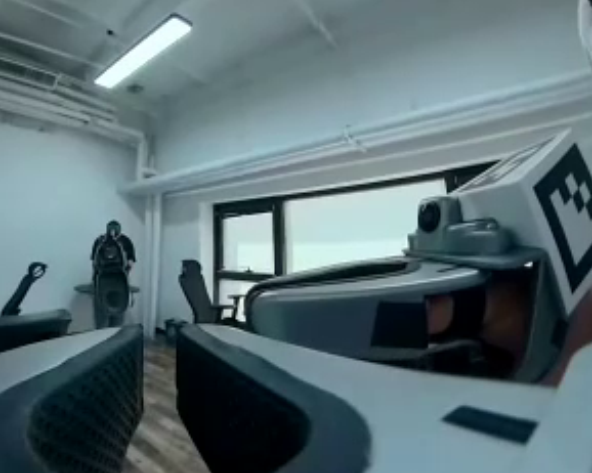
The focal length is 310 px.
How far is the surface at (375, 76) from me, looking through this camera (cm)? ~262.6cm
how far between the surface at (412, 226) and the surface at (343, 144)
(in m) ~0.995m
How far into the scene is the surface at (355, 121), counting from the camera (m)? ~2.734m
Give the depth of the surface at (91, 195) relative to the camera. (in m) ~3.192m
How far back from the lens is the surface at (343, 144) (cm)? ~272.0cm
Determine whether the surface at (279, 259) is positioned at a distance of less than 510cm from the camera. yes
